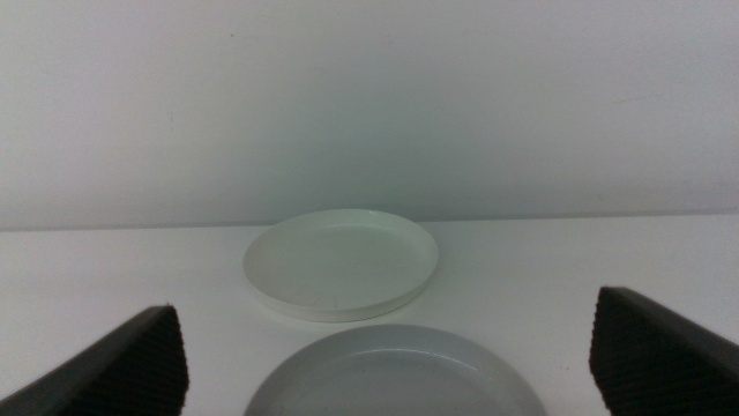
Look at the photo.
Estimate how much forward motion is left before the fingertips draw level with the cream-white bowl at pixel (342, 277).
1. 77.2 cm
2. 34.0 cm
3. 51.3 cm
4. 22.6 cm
2
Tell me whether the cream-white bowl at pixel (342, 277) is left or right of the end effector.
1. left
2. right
1
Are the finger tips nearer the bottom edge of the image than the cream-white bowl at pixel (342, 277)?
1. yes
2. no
1
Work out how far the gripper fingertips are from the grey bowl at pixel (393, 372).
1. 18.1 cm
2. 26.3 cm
2
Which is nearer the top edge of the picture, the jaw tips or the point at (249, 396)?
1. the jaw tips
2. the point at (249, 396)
1
